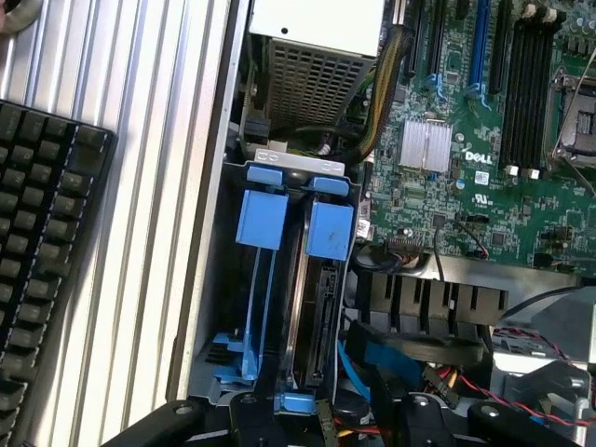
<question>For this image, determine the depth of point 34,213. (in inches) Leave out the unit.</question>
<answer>11.0</answer>
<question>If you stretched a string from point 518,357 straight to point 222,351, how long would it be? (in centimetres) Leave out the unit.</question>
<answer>19.7</answer>
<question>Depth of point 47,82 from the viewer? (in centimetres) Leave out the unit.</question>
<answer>31.5</answer>
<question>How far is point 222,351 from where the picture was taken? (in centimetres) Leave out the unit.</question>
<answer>21.4</answer>
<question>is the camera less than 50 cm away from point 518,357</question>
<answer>Yes.</answer>
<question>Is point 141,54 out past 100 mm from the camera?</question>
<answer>Yes.</answer>
